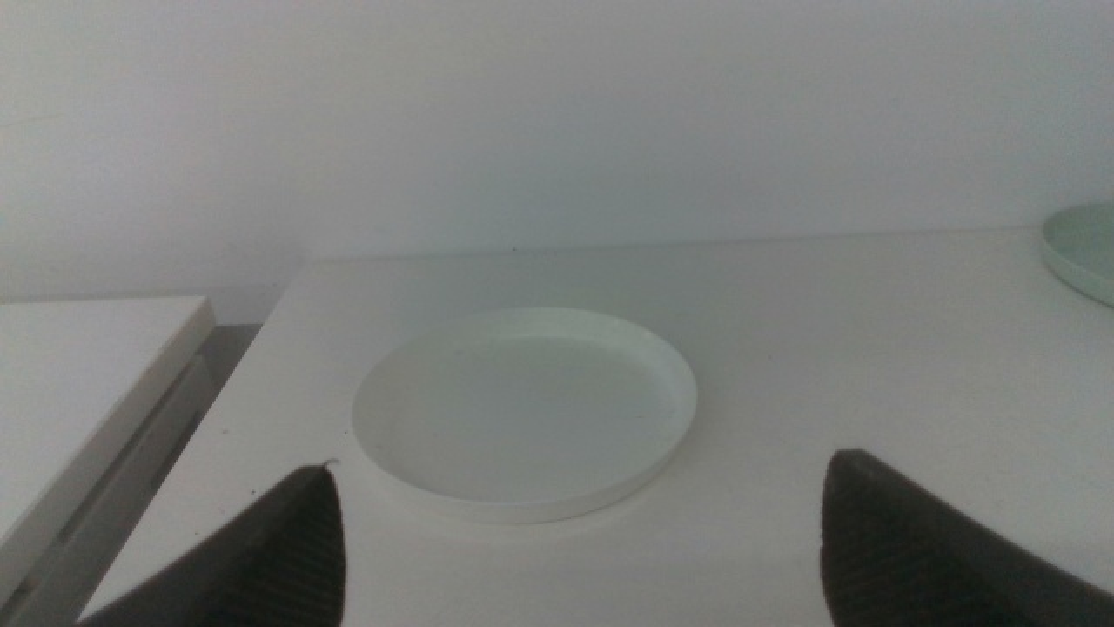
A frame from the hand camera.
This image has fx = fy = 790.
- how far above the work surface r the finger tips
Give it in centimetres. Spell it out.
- seventeen centimetres
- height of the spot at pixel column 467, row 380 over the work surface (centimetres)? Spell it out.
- zero centimetres
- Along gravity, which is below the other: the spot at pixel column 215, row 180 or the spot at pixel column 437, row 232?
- the spot at pixel column 437, row 232
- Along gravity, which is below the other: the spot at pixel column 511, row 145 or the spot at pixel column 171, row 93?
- the spot at pixel column 511, row 145
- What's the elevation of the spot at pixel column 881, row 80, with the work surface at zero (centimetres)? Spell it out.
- twelve centimetres
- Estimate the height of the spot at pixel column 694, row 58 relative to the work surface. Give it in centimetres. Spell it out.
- fourteen centimetres
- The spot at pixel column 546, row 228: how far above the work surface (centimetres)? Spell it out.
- two centimetres
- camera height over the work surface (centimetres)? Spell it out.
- twenty-five centimetres
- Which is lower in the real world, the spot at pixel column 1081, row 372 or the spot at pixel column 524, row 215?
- the spot at pixel column 1081, row 372
